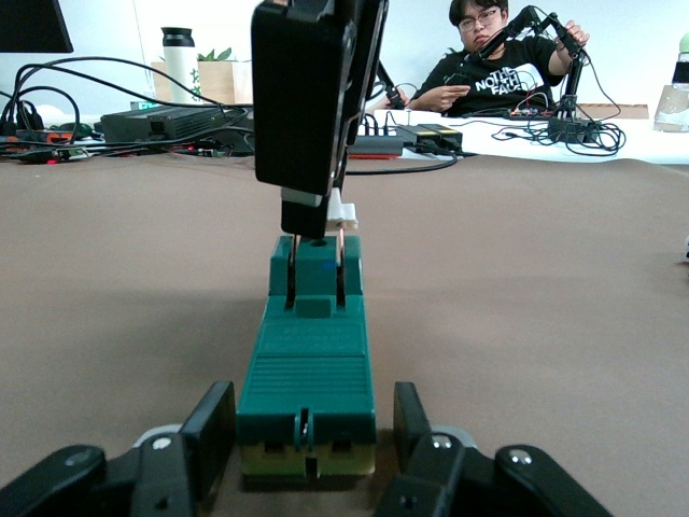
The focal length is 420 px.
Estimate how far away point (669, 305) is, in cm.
24.0
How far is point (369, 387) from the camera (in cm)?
13.6
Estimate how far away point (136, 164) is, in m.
0.581
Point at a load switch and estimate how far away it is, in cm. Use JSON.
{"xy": [308, 371], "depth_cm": 14.2}
